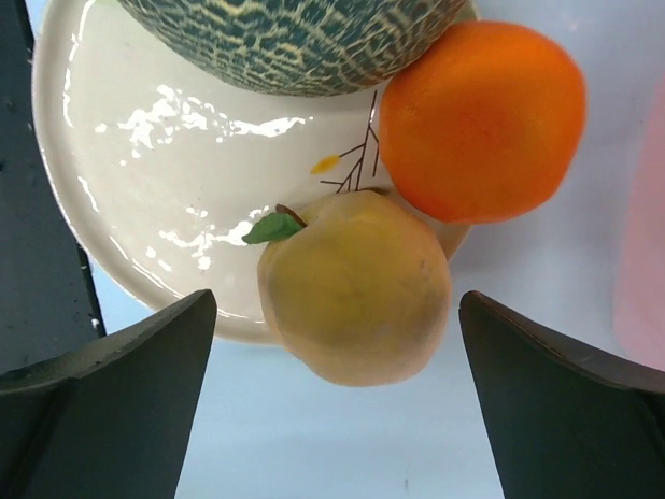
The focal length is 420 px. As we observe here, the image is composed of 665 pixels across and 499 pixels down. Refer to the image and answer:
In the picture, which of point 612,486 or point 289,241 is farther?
point 289,241

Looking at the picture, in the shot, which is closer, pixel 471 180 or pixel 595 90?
pixel 471 180

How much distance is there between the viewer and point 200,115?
0.20 meters

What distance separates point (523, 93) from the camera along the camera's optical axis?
5.38 inches

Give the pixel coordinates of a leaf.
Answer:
(273,228)

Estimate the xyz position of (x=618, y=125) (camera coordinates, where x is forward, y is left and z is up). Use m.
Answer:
(0.200, -0.136, 0.059)

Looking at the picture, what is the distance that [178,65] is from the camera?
0.627ft

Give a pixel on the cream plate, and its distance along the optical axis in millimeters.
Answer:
[132,205], 208 millimeters

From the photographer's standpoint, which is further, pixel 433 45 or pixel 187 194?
pixel 187 194

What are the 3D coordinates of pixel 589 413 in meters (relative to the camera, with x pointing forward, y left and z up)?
(0.073, -0.045, -0.029)

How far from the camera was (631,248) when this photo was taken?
0.22m

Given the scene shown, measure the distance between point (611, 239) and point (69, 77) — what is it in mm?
273

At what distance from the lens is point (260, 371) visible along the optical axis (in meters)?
0.24

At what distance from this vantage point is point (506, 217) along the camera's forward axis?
154 millimetres

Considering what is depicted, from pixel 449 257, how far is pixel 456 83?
0.295 feet

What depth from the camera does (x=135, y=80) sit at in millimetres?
193

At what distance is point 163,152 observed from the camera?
20.1 centimetres

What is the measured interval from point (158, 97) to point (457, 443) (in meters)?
0.25

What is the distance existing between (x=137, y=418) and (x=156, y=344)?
17mm
